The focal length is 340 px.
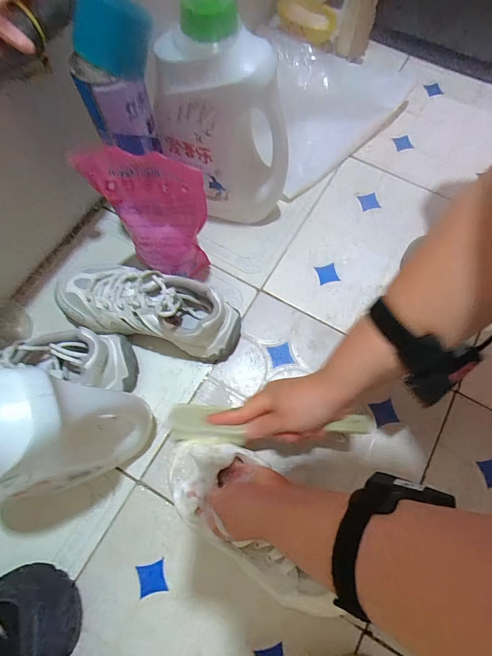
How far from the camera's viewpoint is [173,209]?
0.404 meters

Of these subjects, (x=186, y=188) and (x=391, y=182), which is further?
(x=391, y=182)

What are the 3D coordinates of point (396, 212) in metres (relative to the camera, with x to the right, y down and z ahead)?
(0.243, -0.187, 0.554)

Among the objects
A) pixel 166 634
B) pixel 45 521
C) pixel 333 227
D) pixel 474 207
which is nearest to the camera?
pixel 474 207

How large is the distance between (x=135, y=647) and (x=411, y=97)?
36.52 inches

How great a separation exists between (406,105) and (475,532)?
0.708 metres

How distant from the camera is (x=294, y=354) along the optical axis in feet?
1.552

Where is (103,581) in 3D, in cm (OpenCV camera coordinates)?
(-16.1, 28.5, 38.1)

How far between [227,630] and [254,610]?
34mm

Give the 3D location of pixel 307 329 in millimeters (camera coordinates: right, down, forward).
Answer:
(88, 2, 487)

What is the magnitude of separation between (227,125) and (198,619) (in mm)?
553

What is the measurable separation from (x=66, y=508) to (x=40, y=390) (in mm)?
255

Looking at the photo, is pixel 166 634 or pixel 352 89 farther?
pixel 352 89

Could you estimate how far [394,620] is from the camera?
0.633ft

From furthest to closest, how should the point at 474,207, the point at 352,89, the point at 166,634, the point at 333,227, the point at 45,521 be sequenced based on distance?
the point at 352,89 > the point at 333,227 > the point at 45,521 > the point at 166,634 > the point at 474,207

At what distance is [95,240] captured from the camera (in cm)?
53.5

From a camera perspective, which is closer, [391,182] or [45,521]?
[45,521]

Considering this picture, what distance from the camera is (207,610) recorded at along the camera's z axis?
0.373 meters

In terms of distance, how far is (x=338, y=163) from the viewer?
59.4cm

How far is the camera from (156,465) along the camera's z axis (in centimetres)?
42.5

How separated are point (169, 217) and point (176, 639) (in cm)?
46.8

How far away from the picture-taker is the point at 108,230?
0.536m

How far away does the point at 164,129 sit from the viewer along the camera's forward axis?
1.351ft
